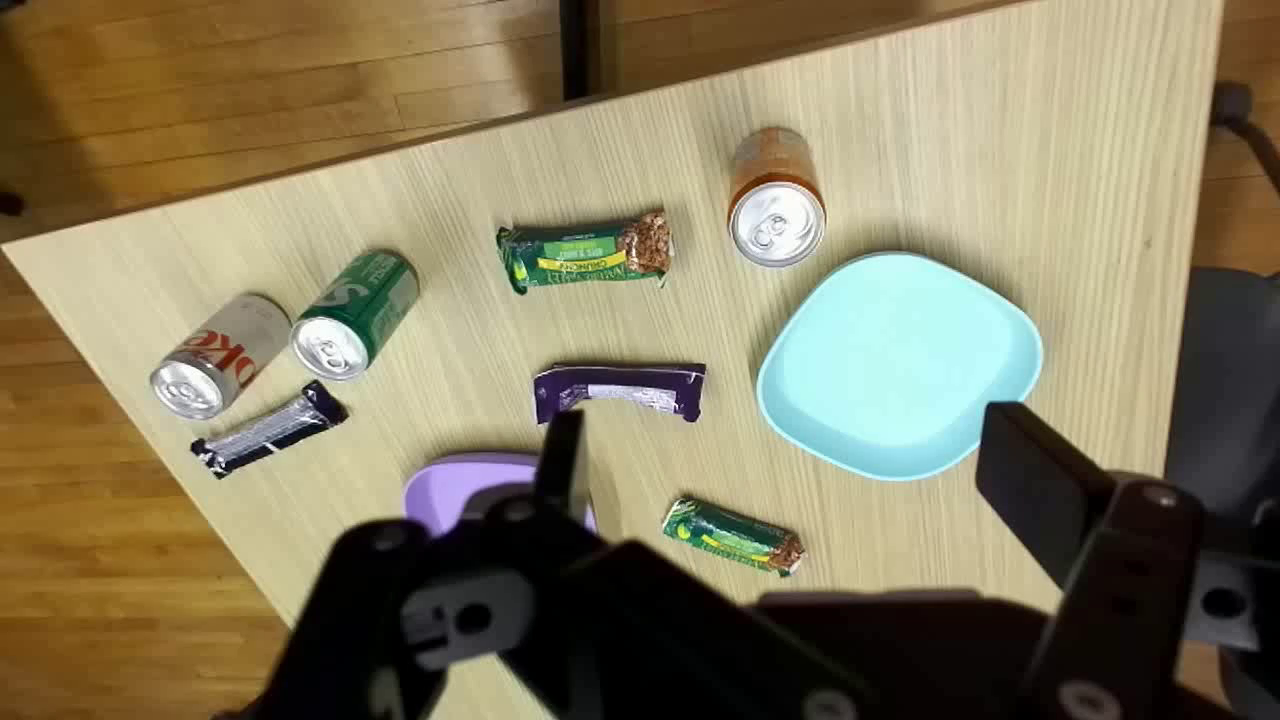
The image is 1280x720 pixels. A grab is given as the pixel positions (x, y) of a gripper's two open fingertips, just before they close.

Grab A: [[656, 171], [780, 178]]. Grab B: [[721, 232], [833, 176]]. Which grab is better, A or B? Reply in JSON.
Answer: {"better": "B", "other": "finger_hits_object"}

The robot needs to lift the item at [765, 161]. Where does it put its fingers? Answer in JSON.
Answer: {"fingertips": [[714, 214], [839, 195]]}

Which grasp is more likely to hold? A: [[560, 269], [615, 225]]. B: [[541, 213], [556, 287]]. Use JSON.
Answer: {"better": "B", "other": "too_narrow"}

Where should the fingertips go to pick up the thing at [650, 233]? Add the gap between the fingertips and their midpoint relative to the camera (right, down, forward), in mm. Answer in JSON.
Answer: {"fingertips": [[570, 291], [579, 203]], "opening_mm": 73, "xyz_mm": [-54, -77, 550]}

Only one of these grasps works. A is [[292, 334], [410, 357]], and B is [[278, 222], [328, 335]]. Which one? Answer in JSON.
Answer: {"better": "A", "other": "finger_hits_object"}

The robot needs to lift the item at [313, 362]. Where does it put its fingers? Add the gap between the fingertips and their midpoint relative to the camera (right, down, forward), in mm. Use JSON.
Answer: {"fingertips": [[303, 291], [392, 360]], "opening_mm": 77, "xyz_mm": [-215, -18, 526]}

